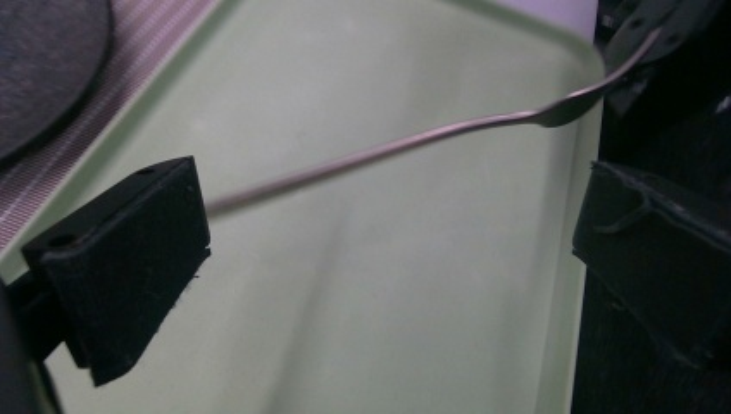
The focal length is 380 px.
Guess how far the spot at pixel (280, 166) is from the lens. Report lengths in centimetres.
22 cm
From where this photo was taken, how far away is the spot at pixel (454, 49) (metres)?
0.27 m
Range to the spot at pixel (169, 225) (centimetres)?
7 cm
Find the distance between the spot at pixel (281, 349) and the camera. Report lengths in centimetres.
18 cm
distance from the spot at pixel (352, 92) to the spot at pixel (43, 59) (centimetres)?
18 cm
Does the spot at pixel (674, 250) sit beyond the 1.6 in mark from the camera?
Yes
